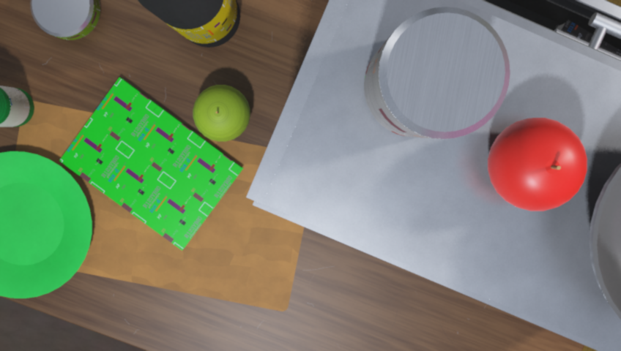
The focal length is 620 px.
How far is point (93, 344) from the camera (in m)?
1.456
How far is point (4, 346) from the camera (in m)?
1.298
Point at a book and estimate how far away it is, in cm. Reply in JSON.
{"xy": [151, 164], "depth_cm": 87.1}
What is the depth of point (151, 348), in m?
0.900
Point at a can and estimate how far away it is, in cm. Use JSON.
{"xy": [438, 75], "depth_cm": 34.8}
